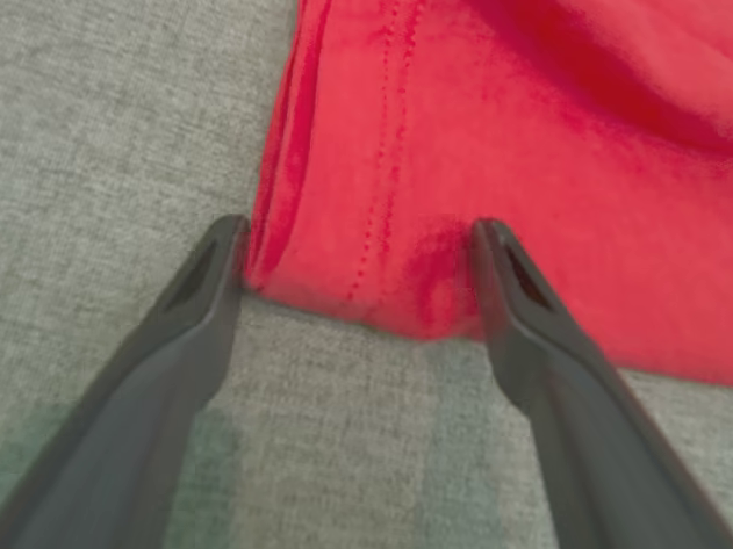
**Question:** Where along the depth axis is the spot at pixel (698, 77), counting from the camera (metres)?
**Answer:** I'd say 0.120 m.

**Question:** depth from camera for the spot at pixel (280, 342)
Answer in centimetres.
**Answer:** Estimated at 9.6 cm.

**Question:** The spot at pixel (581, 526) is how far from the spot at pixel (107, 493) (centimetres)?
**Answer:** Around 5.2 cm, point to point.

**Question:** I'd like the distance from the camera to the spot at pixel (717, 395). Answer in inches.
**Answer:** Depth: 5.1 in.

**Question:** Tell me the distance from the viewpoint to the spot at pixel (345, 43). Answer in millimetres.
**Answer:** The spot at pixel (345, 43) sits about 106 mm away.

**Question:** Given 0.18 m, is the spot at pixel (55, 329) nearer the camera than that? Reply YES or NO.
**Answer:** YES

